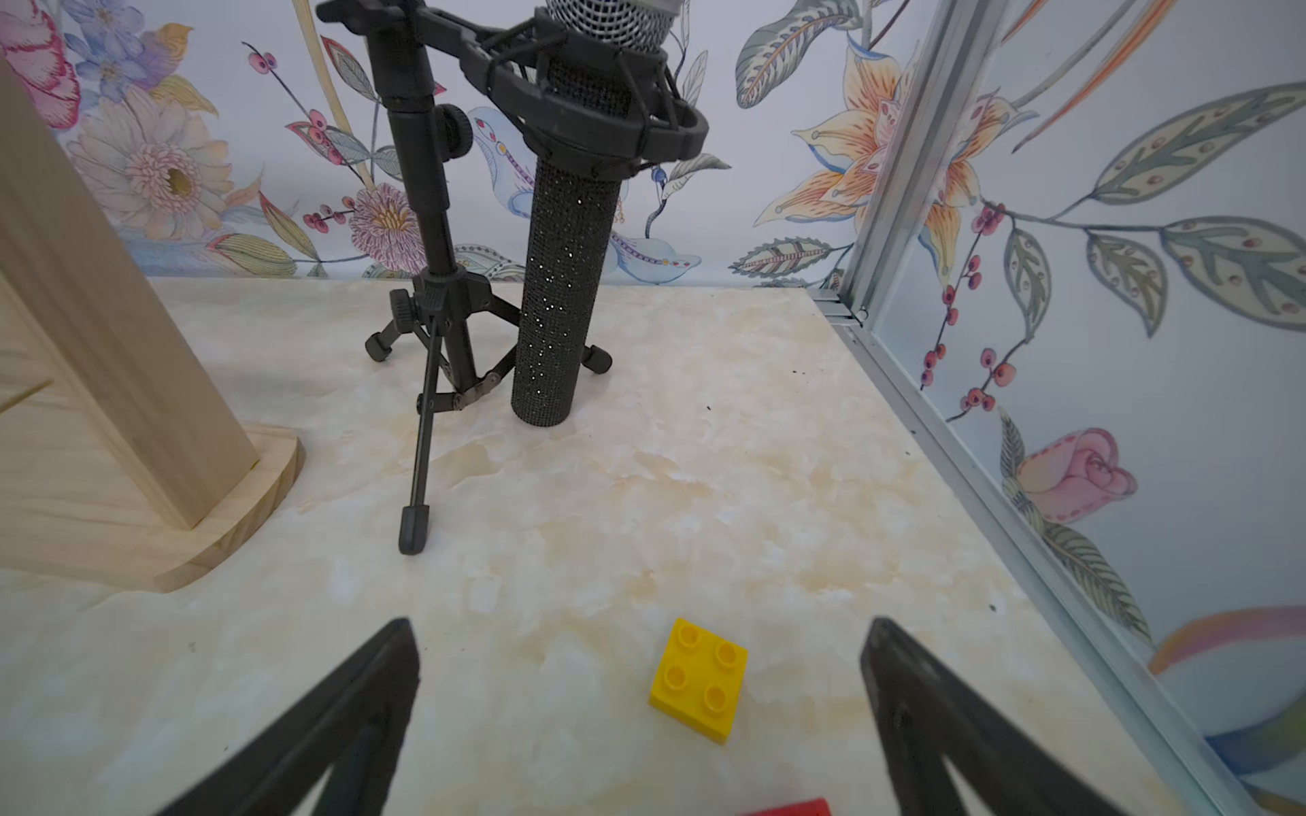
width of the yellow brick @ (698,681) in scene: 33 millimeters.
